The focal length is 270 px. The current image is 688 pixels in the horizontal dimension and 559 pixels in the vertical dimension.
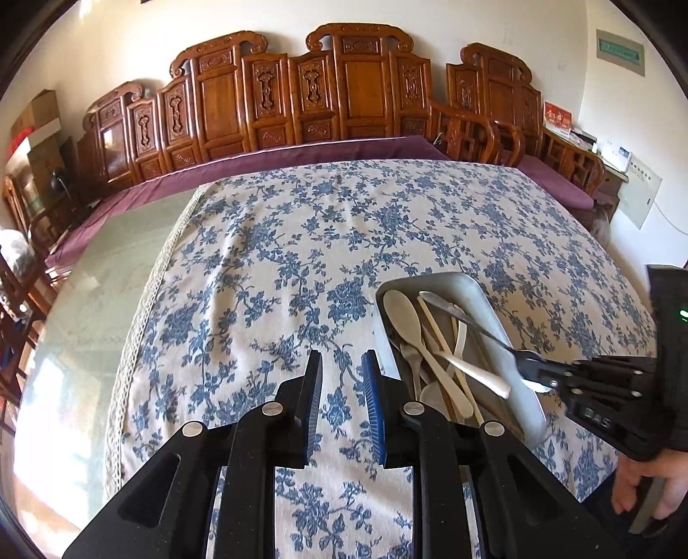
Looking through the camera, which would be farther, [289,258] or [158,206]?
[158,206]

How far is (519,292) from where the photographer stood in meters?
0.332

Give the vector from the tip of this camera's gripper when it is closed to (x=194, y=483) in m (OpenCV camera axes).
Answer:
(-0.040, 0.017, -0.081)

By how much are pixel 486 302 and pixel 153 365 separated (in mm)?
406

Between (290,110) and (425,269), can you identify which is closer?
(425,269)

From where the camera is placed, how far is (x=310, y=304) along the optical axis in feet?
1.078

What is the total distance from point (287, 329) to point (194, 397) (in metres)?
0.138

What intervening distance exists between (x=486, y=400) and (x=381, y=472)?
0.133m

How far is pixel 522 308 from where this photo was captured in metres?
0.312

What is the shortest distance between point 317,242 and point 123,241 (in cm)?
49.5

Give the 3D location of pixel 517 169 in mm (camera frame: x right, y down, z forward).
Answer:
(586, -417, 681)

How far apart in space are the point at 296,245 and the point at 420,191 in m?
0.306

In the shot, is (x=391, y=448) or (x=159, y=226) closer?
(x=391, y=448)

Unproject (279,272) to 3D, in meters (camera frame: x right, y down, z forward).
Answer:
(-0.091, -0.028, 0.368)

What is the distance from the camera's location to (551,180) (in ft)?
2.888

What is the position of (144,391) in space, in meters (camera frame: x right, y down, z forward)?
(-0.245, 0.121, 0.241)

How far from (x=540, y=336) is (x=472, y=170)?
543mm

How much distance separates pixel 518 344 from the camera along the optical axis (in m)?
0.276

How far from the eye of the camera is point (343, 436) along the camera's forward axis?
222 mm

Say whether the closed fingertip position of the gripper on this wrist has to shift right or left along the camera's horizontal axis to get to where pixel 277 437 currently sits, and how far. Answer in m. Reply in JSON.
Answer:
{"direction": "left", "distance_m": 0.021}

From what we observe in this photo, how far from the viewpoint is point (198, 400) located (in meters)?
0.241

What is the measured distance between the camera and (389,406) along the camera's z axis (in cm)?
8.9

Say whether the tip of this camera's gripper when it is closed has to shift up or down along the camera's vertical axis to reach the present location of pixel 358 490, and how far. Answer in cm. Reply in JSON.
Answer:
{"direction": "down", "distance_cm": 13.9}

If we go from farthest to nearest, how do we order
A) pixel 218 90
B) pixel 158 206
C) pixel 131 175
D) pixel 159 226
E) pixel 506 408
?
pixel 131 175, pixel 218 90, pixel 158 206, pixel 159 226, pixel 506 408

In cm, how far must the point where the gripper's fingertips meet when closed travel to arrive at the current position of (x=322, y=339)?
16.6

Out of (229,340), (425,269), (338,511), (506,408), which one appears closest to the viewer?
(338,511)

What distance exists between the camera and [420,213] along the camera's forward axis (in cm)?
46.5
